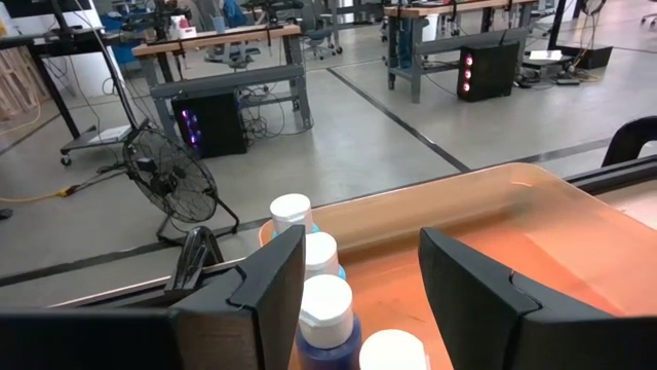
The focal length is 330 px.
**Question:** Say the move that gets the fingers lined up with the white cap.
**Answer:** Right: 1.4 centimetres, then down: 4.8 centimetres

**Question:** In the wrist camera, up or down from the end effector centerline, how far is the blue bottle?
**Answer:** Down: 5.3 centimetres

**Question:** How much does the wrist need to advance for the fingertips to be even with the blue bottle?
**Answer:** 2.0 centimetres

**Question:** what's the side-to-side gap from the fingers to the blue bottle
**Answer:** Left: 1.2 centimetres

